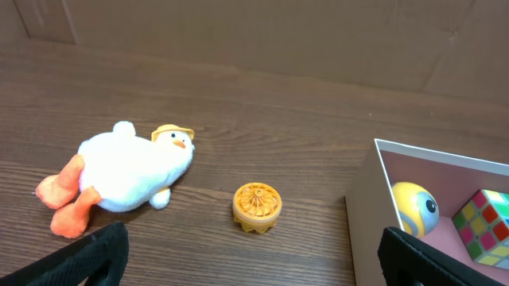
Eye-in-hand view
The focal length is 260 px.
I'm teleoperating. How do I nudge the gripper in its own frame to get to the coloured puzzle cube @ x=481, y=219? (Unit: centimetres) 23.9 centimetres to the right / 11.9 centimetres down / 13.7 centimetres forward
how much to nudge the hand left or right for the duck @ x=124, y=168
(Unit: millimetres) 120 millimetres to the left
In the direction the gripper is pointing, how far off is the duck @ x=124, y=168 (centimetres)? Roughly 13.1 centimetres
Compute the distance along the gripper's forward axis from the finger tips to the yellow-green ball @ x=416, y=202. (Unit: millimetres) Roughly 132 millimetres
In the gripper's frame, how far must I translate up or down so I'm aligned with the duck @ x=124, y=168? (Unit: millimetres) 52 millimetres down
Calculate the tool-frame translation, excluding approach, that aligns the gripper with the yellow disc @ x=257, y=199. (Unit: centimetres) 0.2 centimetres to the right / 10.2 centimetres down
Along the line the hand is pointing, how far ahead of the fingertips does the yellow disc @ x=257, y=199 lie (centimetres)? Roughly 15.1 centimetres
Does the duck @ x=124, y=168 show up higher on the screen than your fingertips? Yes
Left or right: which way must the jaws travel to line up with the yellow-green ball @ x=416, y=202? Right
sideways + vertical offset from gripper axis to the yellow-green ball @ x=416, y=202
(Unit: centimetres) 16.0 centimetres to the right / 9.2 centimetres down
